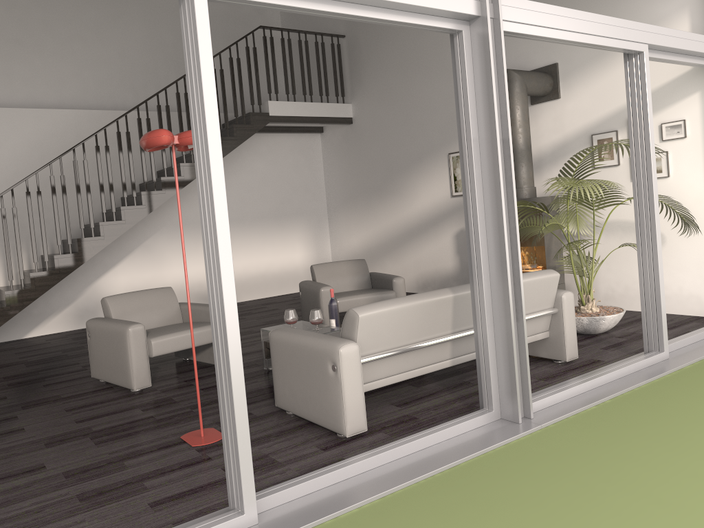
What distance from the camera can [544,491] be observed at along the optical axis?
8.39 feet

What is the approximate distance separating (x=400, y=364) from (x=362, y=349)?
34cm

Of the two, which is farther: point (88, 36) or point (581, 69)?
point (88, 36)

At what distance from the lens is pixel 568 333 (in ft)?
14.5

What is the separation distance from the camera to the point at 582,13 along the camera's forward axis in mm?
3767

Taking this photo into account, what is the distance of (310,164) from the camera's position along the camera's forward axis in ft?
34.5

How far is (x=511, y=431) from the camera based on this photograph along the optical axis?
10.5ft

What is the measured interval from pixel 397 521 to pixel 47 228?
285 inches

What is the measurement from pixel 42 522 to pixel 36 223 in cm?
624

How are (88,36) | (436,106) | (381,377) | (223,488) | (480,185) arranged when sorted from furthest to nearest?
(88,36), (436,106), (381,377), (480,185), (223,488)

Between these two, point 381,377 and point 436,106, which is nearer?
point 381,377

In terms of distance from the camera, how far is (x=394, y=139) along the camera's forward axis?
355 inches

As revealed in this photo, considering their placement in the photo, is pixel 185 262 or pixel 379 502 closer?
pixel 379 502

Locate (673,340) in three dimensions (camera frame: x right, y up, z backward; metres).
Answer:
(2.41, -0.75, -4.57)

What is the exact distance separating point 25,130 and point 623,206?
7.35m

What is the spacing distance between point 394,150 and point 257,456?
6423mm

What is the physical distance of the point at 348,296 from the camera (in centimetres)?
613

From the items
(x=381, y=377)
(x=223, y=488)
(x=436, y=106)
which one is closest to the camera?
(x=223, y=488)

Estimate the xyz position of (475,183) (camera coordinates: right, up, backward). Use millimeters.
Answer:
(672, 312, -3318)

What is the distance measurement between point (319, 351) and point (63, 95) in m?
7.66

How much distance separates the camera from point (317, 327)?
190 inches

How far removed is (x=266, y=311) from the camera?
27.6ft

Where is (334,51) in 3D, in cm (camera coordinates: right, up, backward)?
(-28, 299, -964)
